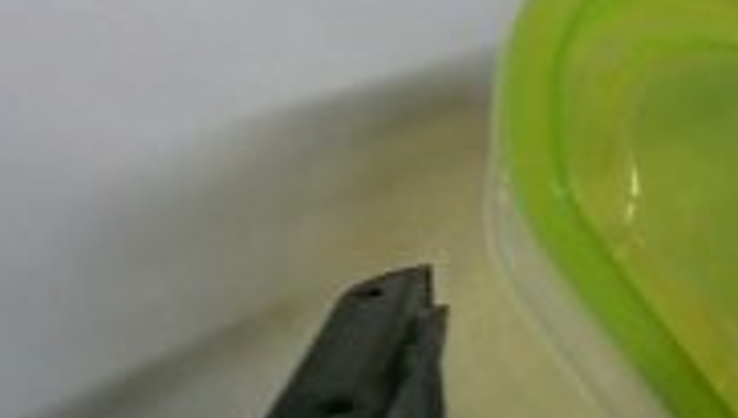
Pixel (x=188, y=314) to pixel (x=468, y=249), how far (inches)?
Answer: 2
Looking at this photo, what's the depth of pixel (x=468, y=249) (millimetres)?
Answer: 173
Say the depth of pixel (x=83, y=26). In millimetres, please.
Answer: 169
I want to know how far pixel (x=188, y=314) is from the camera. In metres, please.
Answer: 0.15
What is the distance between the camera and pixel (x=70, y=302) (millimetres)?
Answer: 141
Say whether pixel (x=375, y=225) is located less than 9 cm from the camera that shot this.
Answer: No.
